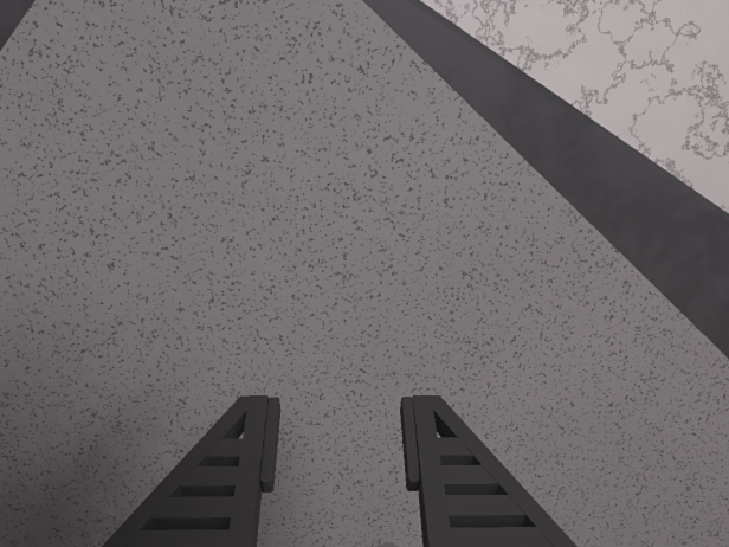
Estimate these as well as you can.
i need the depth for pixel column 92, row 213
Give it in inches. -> 6.9
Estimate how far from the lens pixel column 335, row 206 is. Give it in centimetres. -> 18.4
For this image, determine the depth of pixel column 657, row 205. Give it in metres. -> 0.196
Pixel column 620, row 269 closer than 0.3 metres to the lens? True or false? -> True
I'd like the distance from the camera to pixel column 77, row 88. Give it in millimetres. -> 163
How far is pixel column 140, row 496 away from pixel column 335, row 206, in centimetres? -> 12.0
